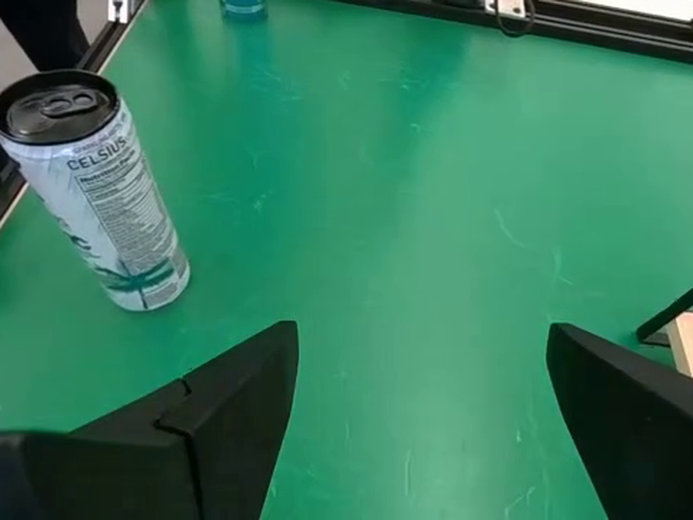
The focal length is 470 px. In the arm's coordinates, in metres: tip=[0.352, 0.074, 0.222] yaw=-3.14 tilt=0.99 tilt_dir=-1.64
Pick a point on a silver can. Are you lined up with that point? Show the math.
Silver can: at (93, 188)
Going straight down, the gripper lands at: (360, 501)
Gap right in the image: about -0.146 m
Gap up in the image: about 0.114 m
Image right, in the arm's axes = (cos(yaw), sin(yaw)) = (cos(-3.14), sin(-3.14)) = (-1.000, -0.002)
Image up, in the arm's axes = (-sin(yaw), cos(yaw)) = (0.002, -1.000)
Move = gap right * image right + gap up * image up = -0.146 * (-1.000, -0.002) + 0.114 * (0.002, -1.000) = (0.146, -0.114) m
New position = tip + move = (0.352, 0.074) + (0.146, -0.114) = (0.498, -0.040) m
Distance to move = sqrt(0.146^2 + (-0.114)^2) = 0.185 m
Lined up (within 0.02 m)? 0.185 >= 0.02, so no
